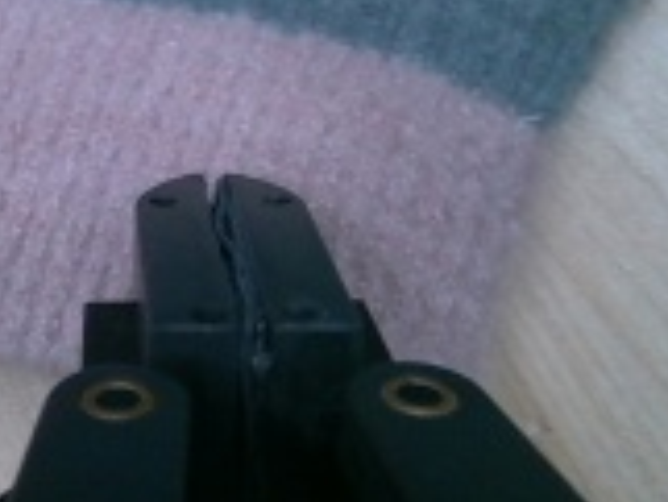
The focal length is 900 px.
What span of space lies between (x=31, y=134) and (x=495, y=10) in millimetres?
67

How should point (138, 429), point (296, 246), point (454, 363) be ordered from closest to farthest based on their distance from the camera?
point (138, 429) → point (296, 246) → point (454, 363)

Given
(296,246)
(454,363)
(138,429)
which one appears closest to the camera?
(138,429)

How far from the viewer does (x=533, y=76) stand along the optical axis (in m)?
0.127

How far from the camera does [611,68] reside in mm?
129

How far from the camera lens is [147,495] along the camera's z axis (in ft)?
0.197

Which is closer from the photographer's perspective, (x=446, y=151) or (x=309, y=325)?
(x=309, y=325)

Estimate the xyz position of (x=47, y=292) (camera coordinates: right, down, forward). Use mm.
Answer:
(-39, 6, 120)

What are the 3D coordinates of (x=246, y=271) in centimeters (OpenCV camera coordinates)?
(-0.9, 0.2, 8.6)

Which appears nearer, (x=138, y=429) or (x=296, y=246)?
(x=138, y=429)

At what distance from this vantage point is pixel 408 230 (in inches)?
4.48

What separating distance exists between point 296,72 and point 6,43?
44 millimetres

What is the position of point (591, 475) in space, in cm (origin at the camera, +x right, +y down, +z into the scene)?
(3.0, 2.7, 12.2)

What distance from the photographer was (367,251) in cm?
10.7

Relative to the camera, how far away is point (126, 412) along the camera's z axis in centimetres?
6.9

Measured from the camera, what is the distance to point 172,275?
0.275ft

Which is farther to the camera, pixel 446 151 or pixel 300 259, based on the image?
pixel 446 151

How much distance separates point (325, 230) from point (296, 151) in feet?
0.054

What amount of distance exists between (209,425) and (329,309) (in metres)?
0.014

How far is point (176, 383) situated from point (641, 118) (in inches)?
3.19

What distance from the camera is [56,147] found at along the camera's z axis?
0.124 metres

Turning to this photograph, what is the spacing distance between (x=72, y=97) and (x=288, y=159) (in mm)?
34

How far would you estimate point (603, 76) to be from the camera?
12.9 centimetres
